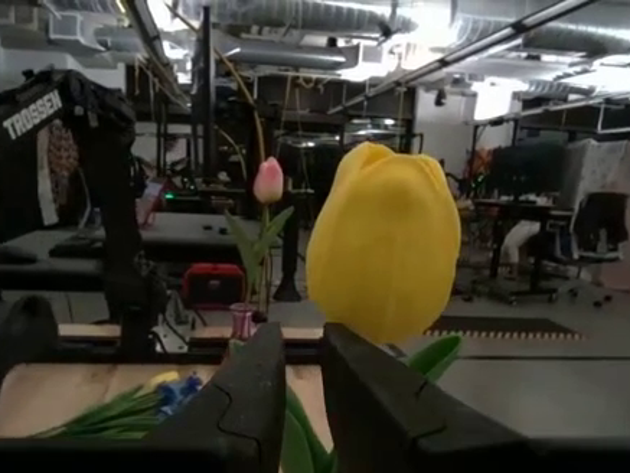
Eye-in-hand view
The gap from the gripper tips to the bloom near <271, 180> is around 40.6cm.
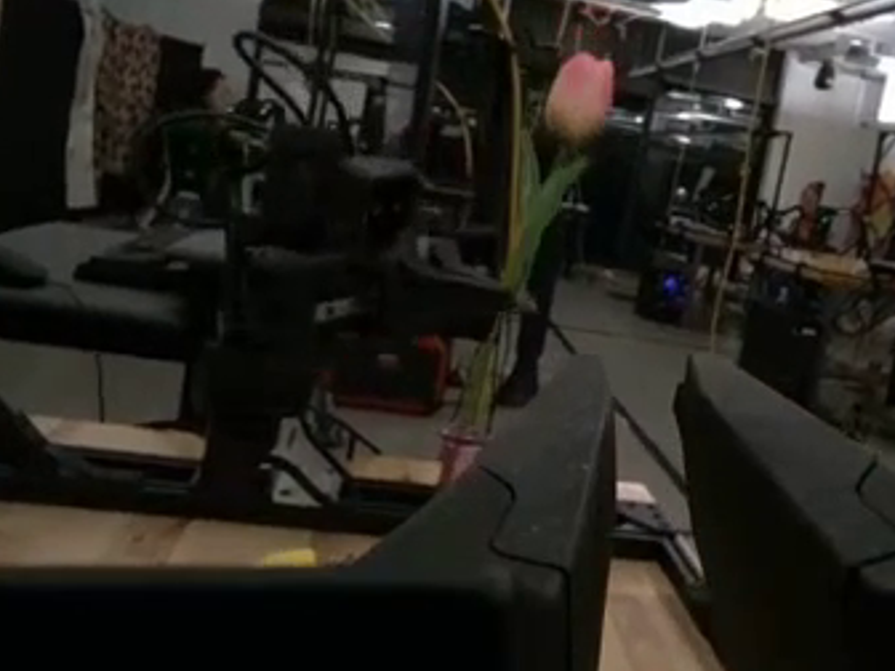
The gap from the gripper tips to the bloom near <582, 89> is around 37.9cm.
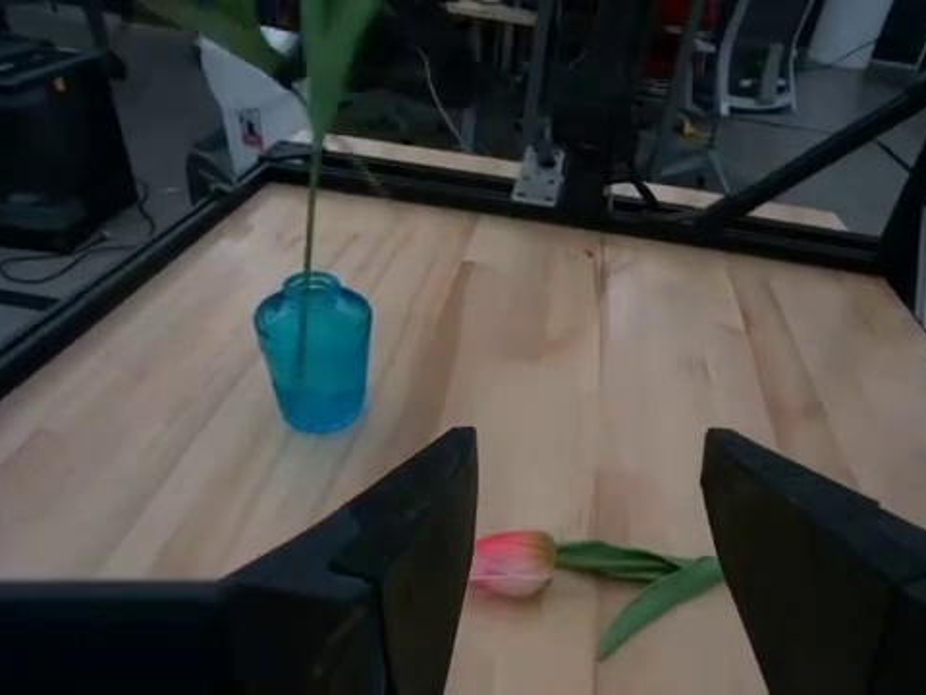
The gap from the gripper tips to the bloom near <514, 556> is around 24.5cm.
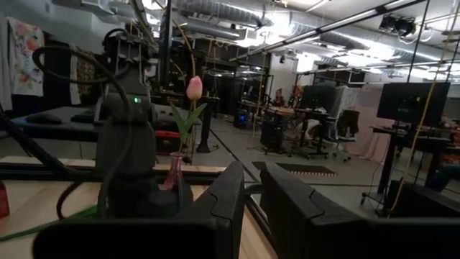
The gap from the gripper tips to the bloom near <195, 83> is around 39.0cm.
